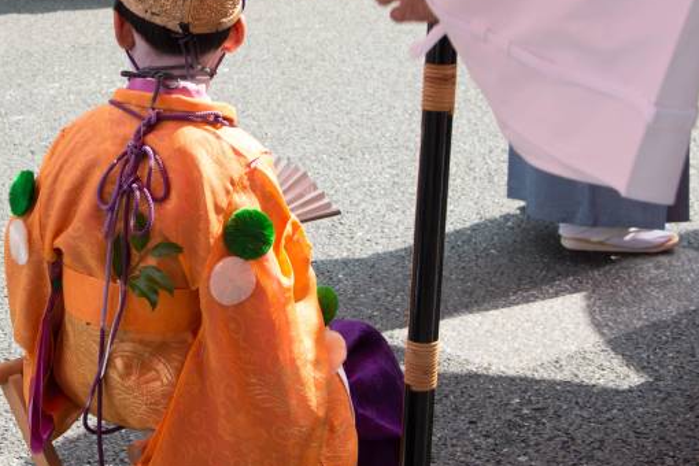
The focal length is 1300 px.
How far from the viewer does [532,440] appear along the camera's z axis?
9.39ft

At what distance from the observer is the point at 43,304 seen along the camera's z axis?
6.56 ft

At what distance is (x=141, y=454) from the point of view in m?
1.92

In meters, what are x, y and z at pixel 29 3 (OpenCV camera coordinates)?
(-1.82, -1.31, 7.26)

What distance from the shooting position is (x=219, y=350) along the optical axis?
183 centimetres

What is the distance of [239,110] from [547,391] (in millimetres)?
2376

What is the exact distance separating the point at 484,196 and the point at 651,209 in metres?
0.72

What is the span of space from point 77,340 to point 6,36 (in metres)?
4.77

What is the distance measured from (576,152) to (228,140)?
755mm

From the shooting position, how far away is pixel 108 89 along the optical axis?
5.46 metres

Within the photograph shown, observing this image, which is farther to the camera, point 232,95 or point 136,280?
point 232,95

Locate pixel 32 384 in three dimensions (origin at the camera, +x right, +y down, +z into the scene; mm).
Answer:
(-492, 236, 2008)

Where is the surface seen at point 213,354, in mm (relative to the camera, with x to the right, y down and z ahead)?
(-192, 170, 1836)

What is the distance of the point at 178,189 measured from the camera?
186 centimetres

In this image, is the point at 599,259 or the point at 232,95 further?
the point at 232,95

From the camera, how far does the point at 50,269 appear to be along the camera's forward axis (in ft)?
6.44

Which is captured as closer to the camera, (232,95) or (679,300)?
(679,300)

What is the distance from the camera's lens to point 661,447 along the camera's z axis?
2.86 meters

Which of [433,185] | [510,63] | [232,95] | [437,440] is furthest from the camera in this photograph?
[232,95]

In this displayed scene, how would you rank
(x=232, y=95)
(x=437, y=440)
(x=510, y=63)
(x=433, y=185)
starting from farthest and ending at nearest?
1. (x=232, y=95)
2. (x=437, y=440)
3. (x=433, y=185)
4. (x=510, y=63)

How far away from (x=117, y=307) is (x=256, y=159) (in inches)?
11.8

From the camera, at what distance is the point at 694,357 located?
3269 mm

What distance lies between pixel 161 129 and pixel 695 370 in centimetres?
177
